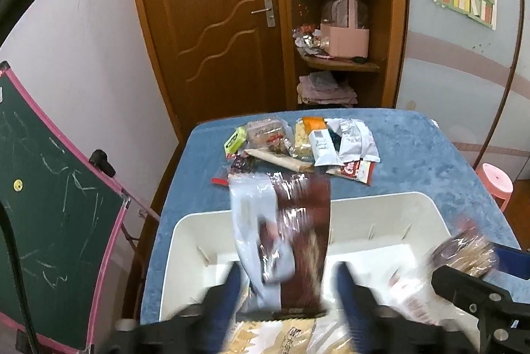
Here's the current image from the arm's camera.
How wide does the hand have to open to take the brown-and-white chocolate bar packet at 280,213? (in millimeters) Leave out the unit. 45
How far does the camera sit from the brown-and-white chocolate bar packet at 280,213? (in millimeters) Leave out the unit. 112
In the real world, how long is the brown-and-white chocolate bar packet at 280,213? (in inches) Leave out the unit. 2.9
